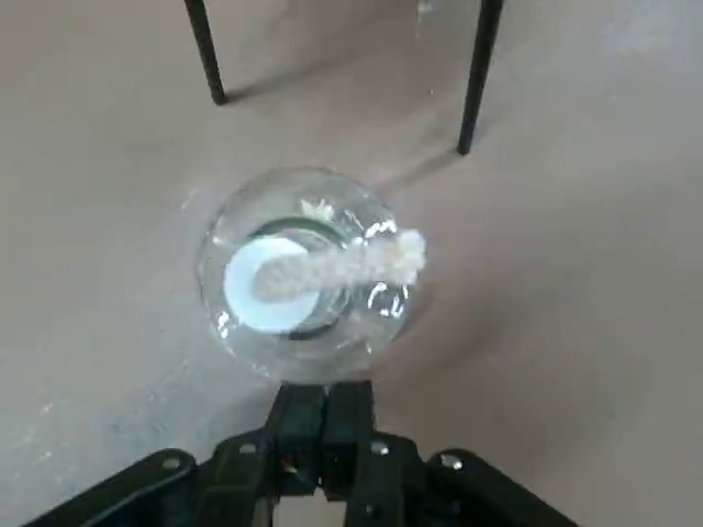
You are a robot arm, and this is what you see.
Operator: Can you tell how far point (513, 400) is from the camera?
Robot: 19.2 cm
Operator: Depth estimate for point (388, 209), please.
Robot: 19.3 cm
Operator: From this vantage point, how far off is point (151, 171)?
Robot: 19.5 cm
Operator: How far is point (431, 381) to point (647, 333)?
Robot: 10.0 cm
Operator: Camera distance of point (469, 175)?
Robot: 19.2 cm
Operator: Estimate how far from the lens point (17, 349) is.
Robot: 19.7 cm
